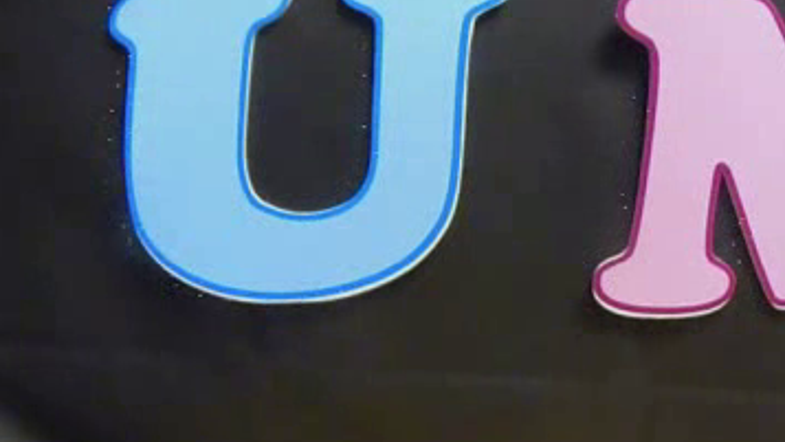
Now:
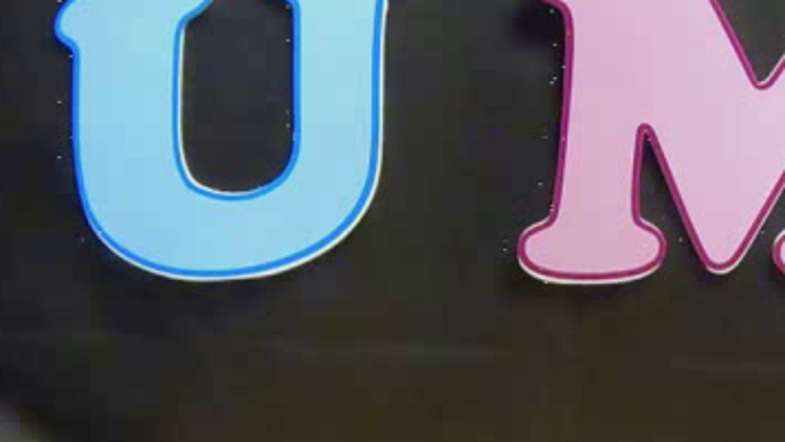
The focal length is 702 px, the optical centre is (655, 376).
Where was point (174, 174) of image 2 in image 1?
[237, 189]
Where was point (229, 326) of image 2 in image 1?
[281, 350]
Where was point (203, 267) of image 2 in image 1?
[263, 288]
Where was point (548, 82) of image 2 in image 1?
[630, 117]
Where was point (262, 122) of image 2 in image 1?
[336, 139]
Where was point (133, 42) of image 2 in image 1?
[197, 47]
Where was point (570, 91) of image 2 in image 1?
[653, 127]
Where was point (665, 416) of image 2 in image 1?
out of view
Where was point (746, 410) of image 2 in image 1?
out of view
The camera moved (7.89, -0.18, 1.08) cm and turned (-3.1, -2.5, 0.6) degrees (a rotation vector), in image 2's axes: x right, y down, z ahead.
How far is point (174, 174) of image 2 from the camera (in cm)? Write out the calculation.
Match in image 1: (237, 189)
Lens distortion: too large to triangulate
Depth by eye ≈ 45.1 cm
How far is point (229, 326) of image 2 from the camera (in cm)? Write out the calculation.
Match in image 1: (281, 350)
Lens distortion: too large to triangulate
Depth by eye ≈ 52.9 cm
